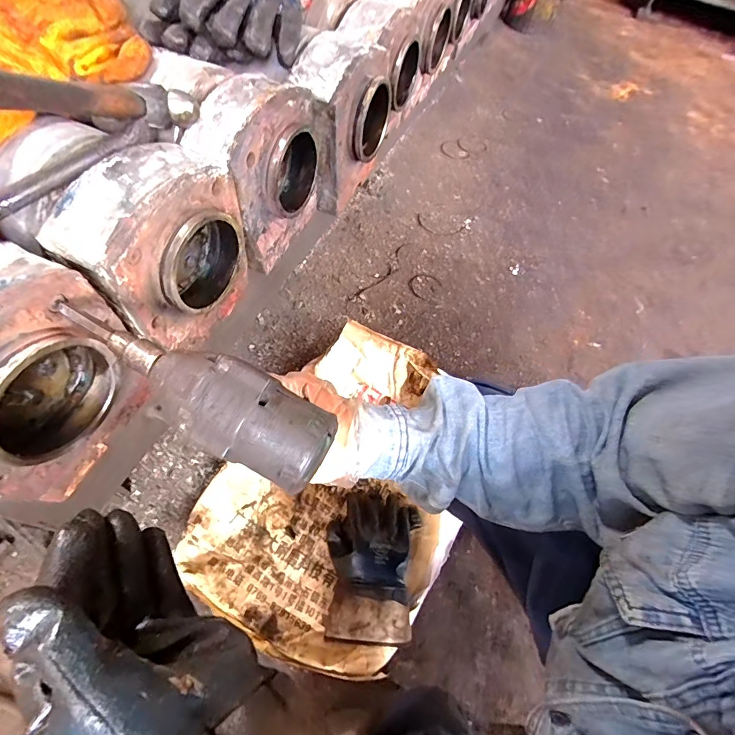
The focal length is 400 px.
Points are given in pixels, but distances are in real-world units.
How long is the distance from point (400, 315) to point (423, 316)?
0.203 ft

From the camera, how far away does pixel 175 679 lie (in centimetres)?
21.0

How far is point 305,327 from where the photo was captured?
1.015 meters

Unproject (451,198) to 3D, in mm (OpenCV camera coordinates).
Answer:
(298, -599, 1415)

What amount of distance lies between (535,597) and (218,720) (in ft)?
1.051

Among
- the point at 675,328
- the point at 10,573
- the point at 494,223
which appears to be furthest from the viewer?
the point at 494,223

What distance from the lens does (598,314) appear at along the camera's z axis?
1171 mm

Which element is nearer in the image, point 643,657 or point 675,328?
point 643,657

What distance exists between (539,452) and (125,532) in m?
0.318

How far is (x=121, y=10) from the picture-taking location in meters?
0.411

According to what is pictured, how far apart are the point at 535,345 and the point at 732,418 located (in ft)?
2.758

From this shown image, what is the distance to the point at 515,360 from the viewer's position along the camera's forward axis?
3.360 feet

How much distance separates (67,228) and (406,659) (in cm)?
74.5

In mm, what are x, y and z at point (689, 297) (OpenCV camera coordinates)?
(1037, -224, 1285)

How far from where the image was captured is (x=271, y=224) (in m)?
0.498

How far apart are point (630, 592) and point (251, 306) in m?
0.942

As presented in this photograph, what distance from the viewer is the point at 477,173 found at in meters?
1.574

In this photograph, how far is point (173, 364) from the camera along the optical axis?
253mm

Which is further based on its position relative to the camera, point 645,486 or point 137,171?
point 137,171

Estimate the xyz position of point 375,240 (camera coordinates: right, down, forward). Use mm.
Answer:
(24, -386, 1219)

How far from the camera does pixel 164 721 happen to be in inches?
7.59

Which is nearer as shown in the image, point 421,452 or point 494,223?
point 421,452

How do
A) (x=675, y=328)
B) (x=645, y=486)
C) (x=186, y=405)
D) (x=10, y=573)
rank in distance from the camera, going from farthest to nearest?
(x=675, y=328) → (x=10, y=573) → (x=645, y=486) → (x=186, y=405)
